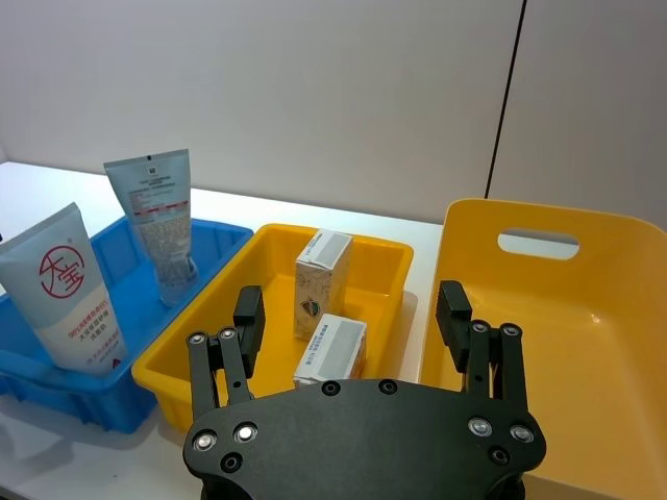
Work out how far the point at x=401, y=28 is from the camera's viewpoint. Use centimetres.
Answer:
47.8
How far does the camera sit from the point at x=604, y=63 (centimetres)?
Answer:
42.8
is the point at x=601, y=306 further away than 50 centimetres from cam
Yes or no?
Answer:
No
Range to the point at x=400, y=476 (centimetres)?
Answer:
9.7
Check whether the point at x=48, y=213 lies at a greater depth than the point at x=559, y=307. Yes or no?
Answer:
Yes
From this vantage point, how far off is the point at x=342, y=250 (centimetres)?
Answer:
36.9
How far would I have to move to get from the point at x=400, y=476 to the point at x=604, y=63 in a straight line (centimetres)?
Answer:
49.5
